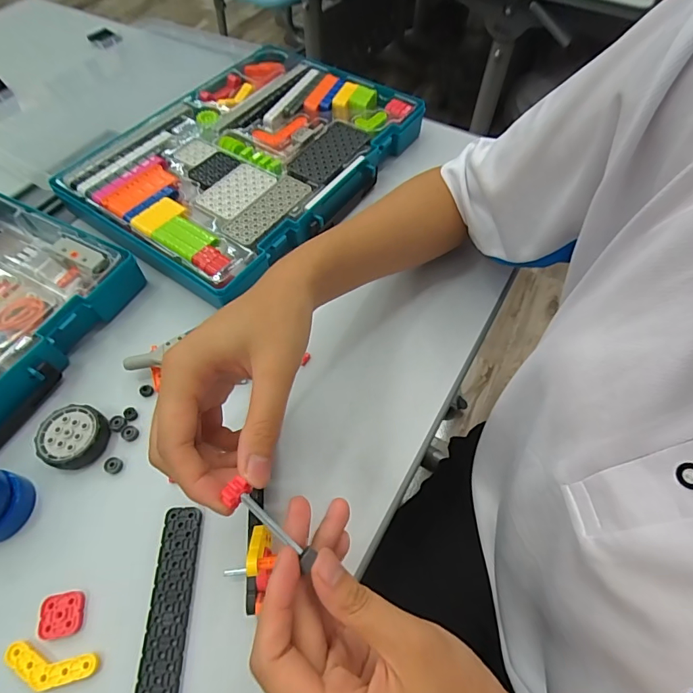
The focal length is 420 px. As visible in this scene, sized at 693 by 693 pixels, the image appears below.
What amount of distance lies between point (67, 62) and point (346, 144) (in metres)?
0.529

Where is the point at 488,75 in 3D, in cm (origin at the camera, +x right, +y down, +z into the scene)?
(34.7, -66.3, 102.6)

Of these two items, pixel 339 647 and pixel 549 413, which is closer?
pixel 339 647

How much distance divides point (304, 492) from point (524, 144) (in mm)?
300

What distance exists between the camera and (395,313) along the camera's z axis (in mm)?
406

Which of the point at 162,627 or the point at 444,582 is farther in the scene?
the point at 444,582

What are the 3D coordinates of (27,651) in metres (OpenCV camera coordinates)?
(-0.204, 0.195, 0.268)

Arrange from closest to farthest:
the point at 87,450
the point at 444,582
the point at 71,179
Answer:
1. the point at 87,450
2. the point at 71,179
3. the point at 444,582

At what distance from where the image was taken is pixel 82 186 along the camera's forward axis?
1.423 ft

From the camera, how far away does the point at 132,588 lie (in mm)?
286

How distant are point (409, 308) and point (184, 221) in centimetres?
23.7

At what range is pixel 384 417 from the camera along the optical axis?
0.352 meters

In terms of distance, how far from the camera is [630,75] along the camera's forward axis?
217mm

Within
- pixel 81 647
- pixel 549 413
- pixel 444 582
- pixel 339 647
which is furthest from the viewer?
pixel 444 582

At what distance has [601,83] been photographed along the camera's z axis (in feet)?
0.783

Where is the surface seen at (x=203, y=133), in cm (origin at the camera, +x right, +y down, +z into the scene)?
(-16.5, -24.7, 48.5)

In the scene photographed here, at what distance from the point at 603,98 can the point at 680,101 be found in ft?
0.148

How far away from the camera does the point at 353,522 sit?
0.306 m

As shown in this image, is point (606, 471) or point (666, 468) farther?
point (606, 471)

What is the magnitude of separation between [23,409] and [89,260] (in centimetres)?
14.1

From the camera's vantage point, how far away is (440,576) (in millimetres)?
496

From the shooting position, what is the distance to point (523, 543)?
11.55 inches

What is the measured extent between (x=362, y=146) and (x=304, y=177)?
82 mm
